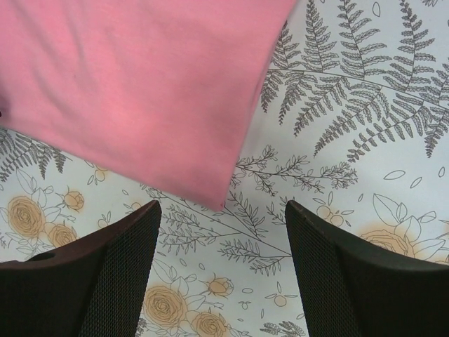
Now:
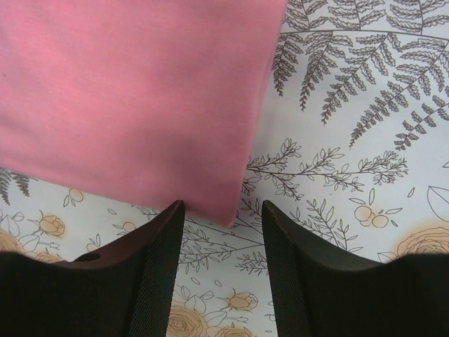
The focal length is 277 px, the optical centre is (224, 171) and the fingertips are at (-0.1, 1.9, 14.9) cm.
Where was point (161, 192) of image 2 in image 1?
[169, 176]
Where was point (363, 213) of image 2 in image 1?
[323, 212]
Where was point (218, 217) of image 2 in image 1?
[210, 205]
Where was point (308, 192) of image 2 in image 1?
[281, 190]
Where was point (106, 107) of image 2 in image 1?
[139, 106]
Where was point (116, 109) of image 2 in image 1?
[147, 107]
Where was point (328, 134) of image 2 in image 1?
[298, 144]
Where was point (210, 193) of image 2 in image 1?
[205, 182]
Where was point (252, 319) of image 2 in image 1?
[227, 306]
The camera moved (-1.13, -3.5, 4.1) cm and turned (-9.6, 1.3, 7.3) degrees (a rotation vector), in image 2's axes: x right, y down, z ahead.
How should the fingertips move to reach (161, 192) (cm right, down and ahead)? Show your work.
In image 1: (169, 176)
Lens distortion: small
Without the rotation = (169, 176) rotated by (9.6, -1.3, -7.3) degrees = (160, 137)
Parallax in y = 137 - 192 = -55 px
Pixels from centre = 137 - 171 = -34 px
Depth = (focal length * move down - pixels from centre * move ahead) / parallax = (277 * (-3.5) - (-34) * 4.1) / (-55) = (-969.5 - (-139.4)) / (-55) = -830.1 / (-55) = 15.1 cm
Right of the camera = (x - centre x) * depth / focal length = (161 - 224) * 15.1 / 277 = -3.4 cm
Down from the camera = (y - centre y) * depth / focal length = (192 - 171) * 15.1 / 277 = 1.1 cm
From the fingertips = (right, down, depth) - fingertips = (-3.4, 1.1, 15.1) - (-0.1, 1.9, 14.9) = (-3.3, -0.8, 0.2) cm
If I closed now, would that point be between the fingertips? maybe
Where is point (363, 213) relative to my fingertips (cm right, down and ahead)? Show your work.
In image 1: (323, 212)
Lens distortion: small
Without the rotation = (323, 212) rotated by (9.6, -1.3, -7.3) degrees = (317, 153)
Parallax in y = 153 - 213 = -60 px
Pixels from centre = 153 - 171 = -18 px
Depth = (focal length * move down - pixels from centre * move ahead) / parallax = (277 * (-3.5) - (-18) * 4.1) / (-60) = (-969.5 - (-73.8)) / (-60) = -895.7 / (-60) = 14.9 cm
Right of the camera = (x - centre x) * depth / focal length = (363 - 224) * 14.9 / 277 = 7.5 cm
Down from the camera = (y - centre y) * depth / focal length = (213 - 171) * 14.9 / 277 = 2.3 cm
From the fingertips = (right, down, depth) - fingertips = (7.5, 2.3, 14.9) - (-0.1, 1.9, 14.9) = (7.6, 0.4, 0.0) cm
If I closed now, would that point be between the fingertips? no
